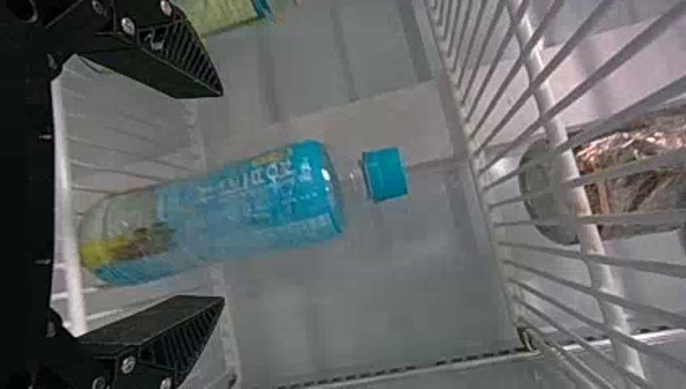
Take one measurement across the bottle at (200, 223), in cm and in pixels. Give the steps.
True size ≈ 20.1 cm
Edges: (82, 257), (402, 166)
Apparent size = sqrt((402 - 82)^2 + (257 - 166)^2) = 333 px
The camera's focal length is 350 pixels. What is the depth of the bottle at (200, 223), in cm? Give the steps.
Distance = focal length * true size / apparent size = 350 * 20.1 / 333 = 21.1 cm
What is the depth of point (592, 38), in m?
0.344
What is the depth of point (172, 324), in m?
0.130
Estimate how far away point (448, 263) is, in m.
0.362
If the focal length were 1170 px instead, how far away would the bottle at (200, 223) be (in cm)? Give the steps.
Distance = focal length * true size / apparent size = 1170 * 20.1 / 333 = 70.6 cm
